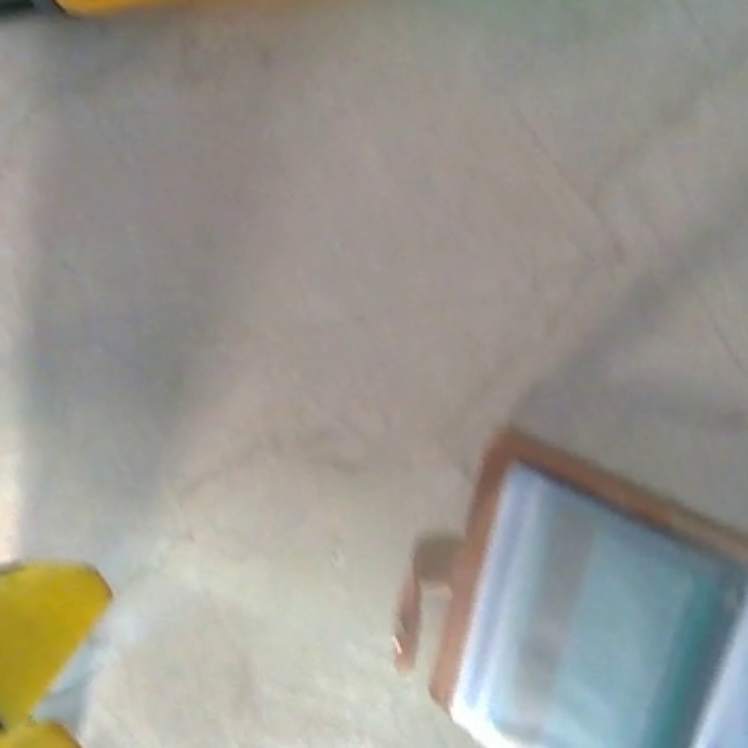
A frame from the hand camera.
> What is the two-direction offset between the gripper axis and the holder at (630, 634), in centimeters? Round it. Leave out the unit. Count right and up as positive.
7, -11
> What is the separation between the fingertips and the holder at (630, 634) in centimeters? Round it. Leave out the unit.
16
